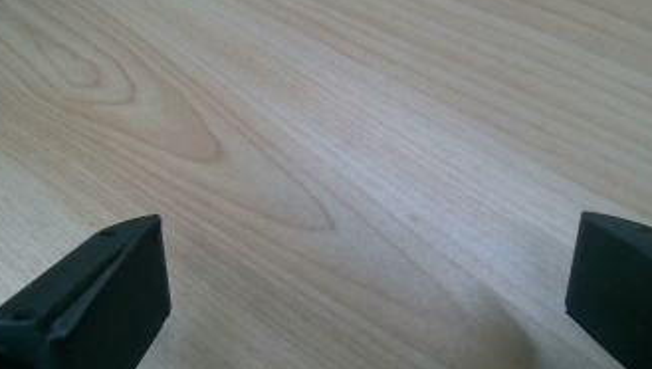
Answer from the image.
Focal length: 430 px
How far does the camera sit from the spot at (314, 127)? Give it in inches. Depth: 5.3 inches.
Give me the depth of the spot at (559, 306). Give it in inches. Estimated at 4.4 inches.
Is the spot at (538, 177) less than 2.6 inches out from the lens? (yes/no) No
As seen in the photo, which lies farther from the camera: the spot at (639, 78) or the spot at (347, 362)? The spot at (639, 78), by depth.
